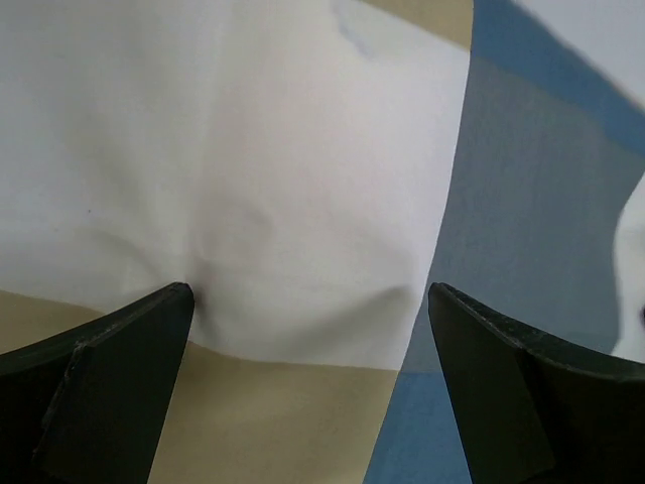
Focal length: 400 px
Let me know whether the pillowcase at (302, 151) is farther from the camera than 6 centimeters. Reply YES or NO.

YES

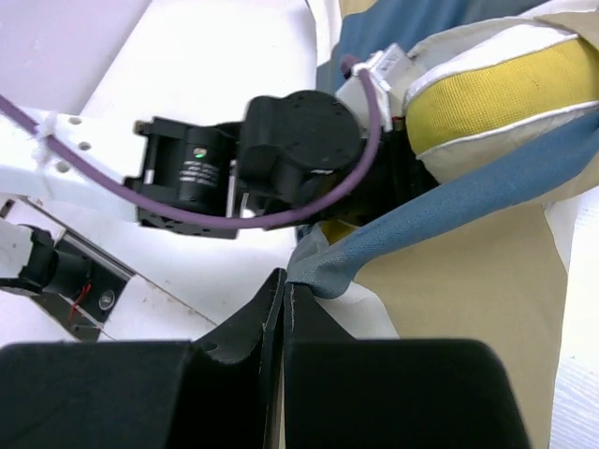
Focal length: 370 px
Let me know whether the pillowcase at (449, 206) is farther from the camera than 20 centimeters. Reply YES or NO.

NO

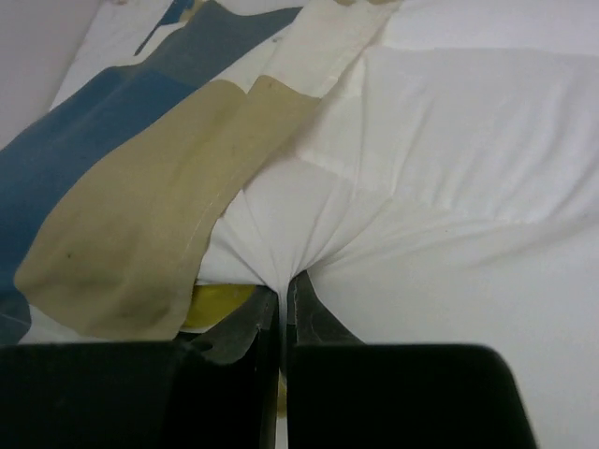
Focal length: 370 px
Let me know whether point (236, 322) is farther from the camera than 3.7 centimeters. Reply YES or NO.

YES

